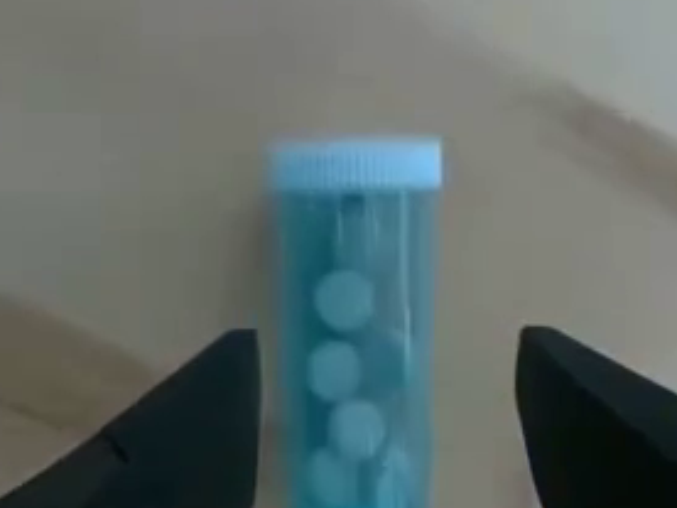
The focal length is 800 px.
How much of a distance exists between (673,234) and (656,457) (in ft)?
0.27

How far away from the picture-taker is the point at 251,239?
0.14m

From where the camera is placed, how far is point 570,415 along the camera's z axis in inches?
3.49

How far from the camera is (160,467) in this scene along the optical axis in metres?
0.07

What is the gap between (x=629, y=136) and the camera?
14.3cm

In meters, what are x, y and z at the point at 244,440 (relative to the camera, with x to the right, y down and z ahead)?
(-0.011, 0.021, 0.091)

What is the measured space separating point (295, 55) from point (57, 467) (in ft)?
0.28

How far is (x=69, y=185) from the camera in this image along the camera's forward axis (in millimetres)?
133

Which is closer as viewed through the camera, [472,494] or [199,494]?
[199,494]

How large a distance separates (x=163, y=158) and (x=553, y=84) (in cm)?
6.9

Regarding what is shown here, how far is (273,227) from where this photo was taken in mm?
137

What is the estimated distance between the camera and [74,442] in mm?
134

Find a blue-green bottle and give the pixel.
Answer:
(349, 352)

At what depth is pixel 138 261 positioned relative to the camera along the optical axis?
0.440 feet

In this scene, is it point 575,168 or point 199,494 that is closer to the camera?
point 199,494

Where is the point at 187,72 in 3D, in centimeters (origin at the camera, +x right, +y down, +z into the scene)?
(-2.5, -3.1, 13.4)

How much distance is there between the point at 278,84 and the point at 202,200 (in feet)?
0.08
